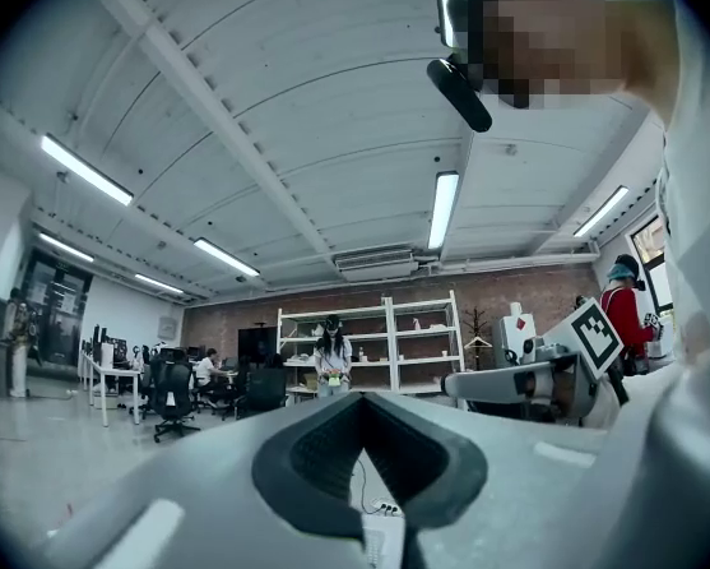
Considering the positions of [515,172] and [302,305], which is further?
[302,305]

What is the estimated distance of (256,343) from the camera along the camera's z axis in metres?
3.570

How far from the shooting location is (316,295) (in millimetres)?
4082

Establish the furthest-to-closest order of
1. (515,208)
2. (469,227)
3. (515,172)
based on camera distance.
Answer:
(469,227) > (515,208) > (515,172)

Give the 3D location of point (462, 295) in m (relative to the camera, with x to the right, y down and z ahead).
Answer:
(2.005, 0.185, 3.330)

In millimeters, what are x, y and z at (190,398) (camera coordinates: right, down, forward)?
(-3187, 2131, 2694)

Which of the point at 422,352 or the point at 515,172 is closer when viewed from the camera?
the point at 515,172

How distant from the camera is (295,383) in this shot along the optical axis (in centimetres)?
340.9

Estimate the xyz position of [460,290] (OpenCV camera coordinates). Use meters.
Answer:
(1.994, 0.091, 3.363)

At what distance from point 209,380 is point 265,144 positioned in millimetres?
3996

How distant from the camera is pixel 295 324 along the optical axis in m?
3.851

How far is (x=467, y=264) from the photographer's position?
10.230 ft

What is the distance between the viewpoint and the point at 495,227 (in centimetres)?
267.6

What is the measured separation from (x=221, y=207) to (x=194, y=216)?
1.672 ft

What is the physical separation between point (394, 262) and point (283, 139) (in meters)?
2.272

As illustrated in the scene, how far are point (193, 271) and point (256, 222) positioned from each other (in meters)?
2.635

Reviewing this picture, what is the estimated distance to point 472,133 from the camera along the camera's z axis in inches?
47.64

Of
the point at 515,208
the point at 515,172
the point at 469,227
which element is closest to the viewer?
the point at 515,172

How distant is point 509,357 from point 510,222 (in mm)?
2074

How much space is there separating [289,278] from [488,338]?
13.936 ft

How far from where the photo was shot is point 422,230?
283.1cm

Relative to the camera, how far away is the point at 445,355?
2.562 metres

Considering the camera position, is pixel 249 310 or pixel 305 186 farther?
pixel 249 310
